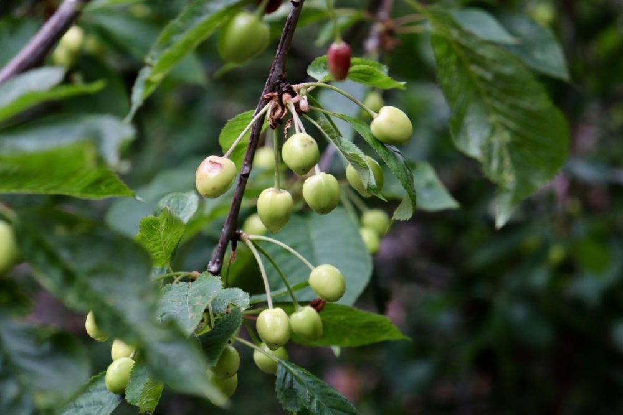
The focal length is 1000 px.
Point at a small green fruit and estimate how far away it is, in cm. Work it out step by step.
Location: (243, 38)
Edges: (220, 56), (263, 22)
Apparent size = sqrt((263 - 220)^2 + (56 - 22)^2) = 55 px
Actual size ≈ 1.6 cm
Depth = focal length * actual size / apparent size = 1000 * 1.6 / 55 = 29.1 cm
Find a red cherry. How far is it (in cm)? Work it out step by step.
Location: (339, 60)
Edges: (339, 41), (339, 80)
Apparent size = 80 - 41 = 39 px
Actual size ≈ 1.2 cm
Depth = focal length * actual size / apparent size = 1000 * 1.2 / 39 = 30.8 cm
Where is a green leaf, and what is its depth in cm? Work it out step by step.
Location: (498, 112)
Edges: (440, 10), (539, 185)
Apparent size = sqrt((539 - 440)^2 + (185 - 10)^2) = 201 px
Actual size ≈ 7.9 cm
Depth = focal length * actual size / apparent size = 1000 * 7.9 / 201 = 39.3 cm
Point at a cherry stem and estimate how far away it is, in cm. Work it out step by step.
Location: (341, 93)
Edges: (299, 83), (375, 112)
Apparent size = sqrt((375 - 299)^2 + (112 - 83)^2) = 81 px
Actual size ≈ 2.6 cm
Depth = focal length * actual size / apparent size = 1000 * 2.6 / 81 = 32.1 cm
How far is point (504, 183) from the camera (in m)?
0.39
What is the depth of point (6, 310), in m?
0.26
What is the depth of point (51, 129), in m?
0.27
